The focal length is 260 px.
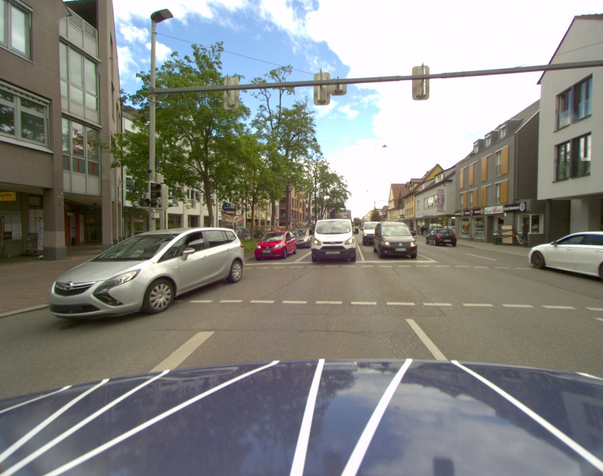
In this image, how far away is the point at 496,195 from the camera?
71.1 feet

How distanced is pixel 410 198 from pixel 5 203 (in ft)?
193

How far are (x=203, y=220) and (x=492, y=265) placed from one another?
30.6m

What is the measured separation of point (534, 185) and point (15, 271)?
30749 millimetres

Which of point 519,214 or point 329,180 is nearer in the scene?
point 519,214

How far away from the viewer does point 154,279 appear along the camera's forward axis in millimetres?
5161

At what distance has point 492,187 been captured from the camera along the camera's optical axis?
72.9 feet

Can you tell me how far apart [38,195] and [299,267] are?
14423 mm

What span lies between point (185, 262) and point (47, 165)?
454 inches

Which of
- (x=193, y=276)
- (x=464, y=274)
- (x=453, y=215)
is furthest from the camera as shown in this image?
(x=453, y=215)

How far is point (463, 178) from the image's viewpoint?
93.3ft

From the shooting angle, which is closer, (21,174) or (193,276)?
(193,276)

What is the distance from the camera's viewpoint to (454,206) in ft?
111

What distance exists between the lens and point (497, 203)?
21557 mm

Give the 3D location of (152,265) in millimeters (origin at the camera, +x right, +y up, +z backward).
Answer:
(-2808, -522, -5228)

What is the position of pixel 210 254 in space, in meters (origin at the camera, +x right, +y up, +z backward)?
(-2.26, -0.41, -6.80)

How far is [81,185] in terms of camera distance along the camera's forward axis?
14.3 m

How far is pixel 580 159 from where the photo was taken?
532 inches

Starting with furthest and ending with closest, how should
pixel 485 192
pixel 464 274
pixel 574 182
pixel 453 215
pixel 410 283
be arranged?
pixel 453 215 → pixel 485 192 → pixel 574 182 → pixel 464 274 → pixel 410 283

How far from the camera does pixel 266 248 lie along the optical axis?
13.4 m

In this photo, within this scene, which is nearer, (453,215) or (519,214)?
(519,214)

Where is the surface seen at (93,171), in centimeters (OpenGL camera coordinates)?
(-1117, 364, -1492)

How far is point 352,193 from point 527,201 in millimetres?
42883
